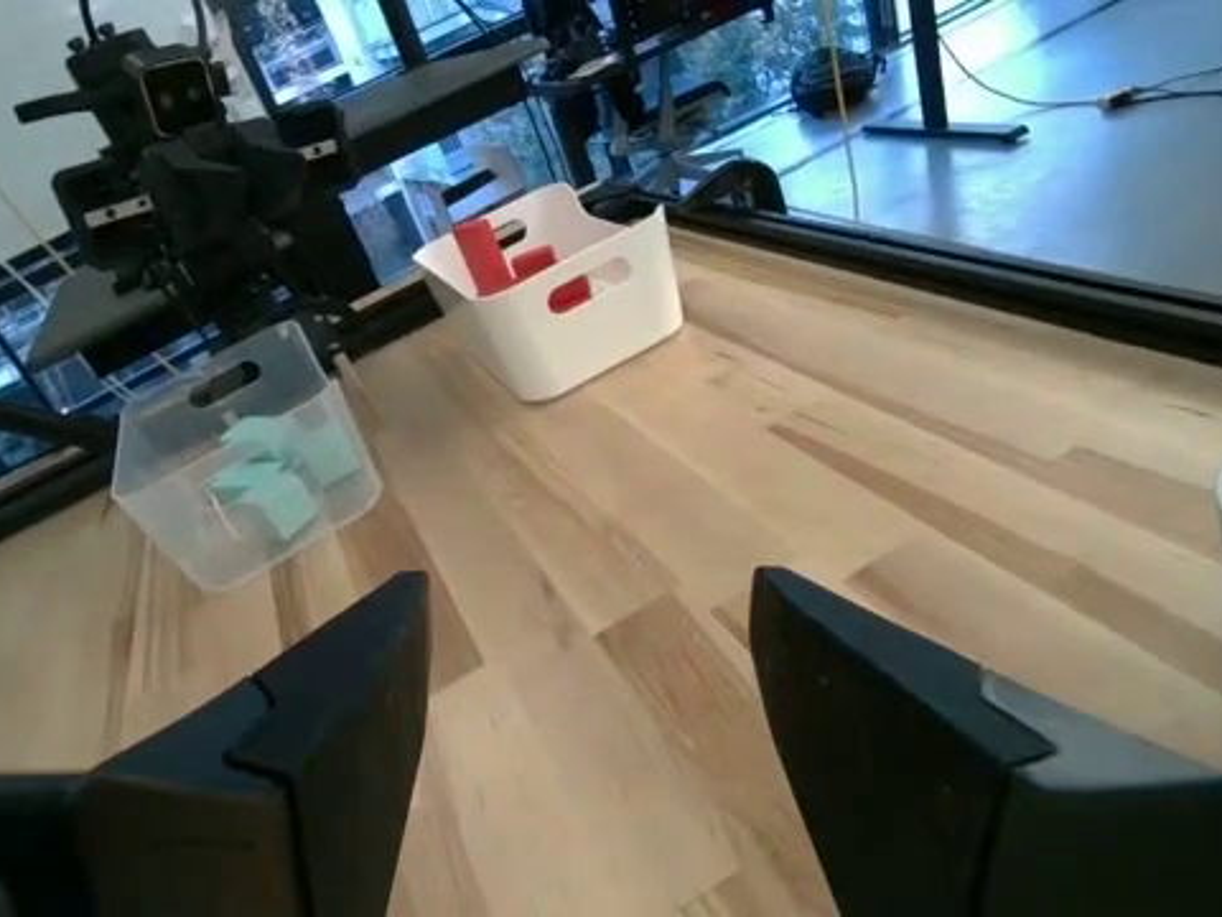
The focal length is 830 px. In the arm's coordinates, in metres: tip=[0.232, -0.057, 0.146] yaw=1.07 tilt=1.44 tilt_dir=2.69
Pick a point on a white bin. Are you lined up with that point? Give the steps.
White bin: pixel (543, 352)
Going straight down, the gripper lands: below the picture
Offset right in the picture: about -0.040 m
Offset up in the picture: about 0.400 m
Picture right, in the arm's axes = (cos(yaw), sin(yaw)) = (cos(1.07), sin(1.07)) = (0.480, 0.877)
Picture up, in the arm's axes = (-sin(yaw), cos(yaw)) = (-0.877, 0.480)
Move = offset right * picture right + offset up * picture up = -0.040 * (0.480, 0.877) + 0.400 * (-0.877, 0.480) = (-0.370, 0.157) m
Goal = tip + move = (0.232, -0.057) + (-0.370, 0.157) = (-0.138, 0.100) m
Distance to move = sqrt((-0.370)^2 + 0.157^2) = 0.402 m
Lined up (within 0.02 m)? 0.402 >= 0.02, so no
